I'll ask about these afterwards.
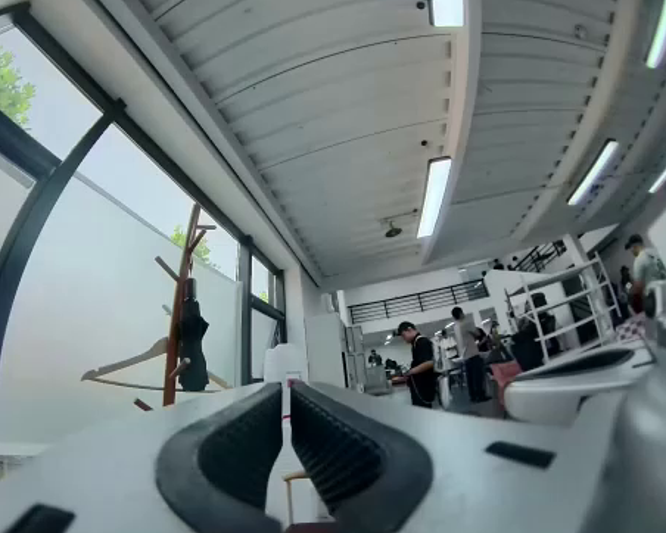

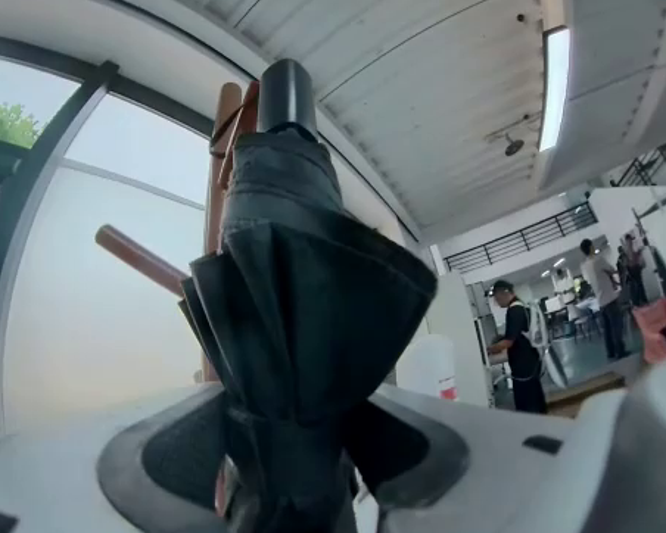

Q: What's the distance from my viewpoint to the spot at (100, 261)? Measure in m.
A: Depth: 0.45 meters.
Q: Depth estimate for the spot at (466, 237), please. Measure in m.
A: Roughly 6.42 meters from the viewpoint.
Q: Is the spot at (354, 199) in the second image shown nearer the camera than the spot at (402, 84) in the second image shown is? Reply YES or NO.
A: NO
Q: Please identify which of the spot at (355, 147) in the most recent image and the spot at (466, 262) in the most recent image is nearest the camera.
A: It looks like the spot at (355, 147) in the most recent image is nearer.
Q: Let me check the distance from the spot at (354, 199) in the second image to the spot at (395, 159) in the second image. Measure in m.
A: Roughly 0.57 meters.
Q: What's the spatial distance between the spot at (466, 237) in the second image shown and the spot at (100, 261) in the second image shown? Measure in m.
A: They're about 7.66 meters apart.
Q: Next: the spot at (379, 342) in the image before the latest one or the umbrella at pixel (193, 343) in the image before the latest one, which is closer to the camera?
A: The umbrella at pixel (193, 343) in the image before the latest one is nearer.
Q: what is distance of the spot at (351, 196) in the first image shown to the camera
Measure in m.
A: Roughly 2.43 meters from the viewpoint.
